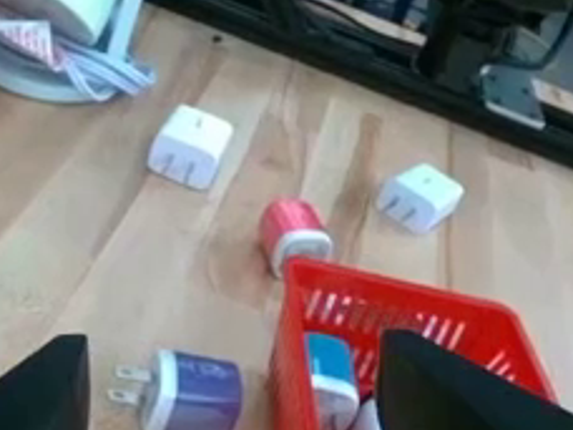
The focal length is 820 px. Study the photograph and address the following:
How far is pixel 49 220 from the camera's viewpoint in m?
0.411

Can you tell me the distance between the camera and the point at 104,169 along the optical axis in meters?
0.465

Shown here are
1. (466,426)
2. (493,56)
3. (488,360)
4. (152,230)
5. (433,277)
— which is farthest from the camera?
(493,56)

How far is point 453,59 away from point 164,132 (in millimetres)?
302

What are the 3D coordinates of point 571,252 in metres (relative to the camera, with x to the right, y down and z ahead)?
(0.190, 0.026, 0.585)

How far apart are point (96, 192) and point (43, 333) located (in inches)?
4.63

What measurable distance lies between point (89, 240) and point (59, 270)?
30 millimetres

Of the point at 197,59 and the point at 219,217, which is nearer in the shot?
the point at 219,217

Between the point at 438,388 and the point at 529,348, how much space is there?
0.297 m

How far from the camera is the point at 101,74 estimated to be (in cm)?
50.0

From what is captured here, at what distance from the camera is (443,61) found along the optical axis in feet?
2.240

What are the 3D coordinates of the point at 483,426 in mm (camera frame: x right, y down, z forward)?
(18, 20, 80)

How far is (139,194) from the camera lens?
0.459 metres

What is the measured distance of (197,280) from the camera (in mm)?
418

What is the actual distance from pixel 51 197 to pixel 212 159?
98 mm

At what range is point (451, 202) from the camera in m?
0.537

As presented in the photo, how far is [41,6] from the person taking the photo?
1.507 ft

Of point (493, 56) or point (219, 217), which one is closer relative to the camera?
point (219, 217)

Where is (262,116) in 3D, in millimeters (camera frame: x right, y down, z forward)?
(-19, -69, 588)

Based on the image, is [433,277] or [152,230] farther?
[433,277]

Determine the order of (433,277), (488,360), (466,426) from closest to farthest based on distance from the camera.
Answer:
(466,426)
(488,360)
(433,277)

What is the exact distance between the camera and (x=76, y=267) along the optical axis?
0.391 m

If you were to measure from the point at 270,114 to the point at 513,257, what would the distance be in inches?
7.55
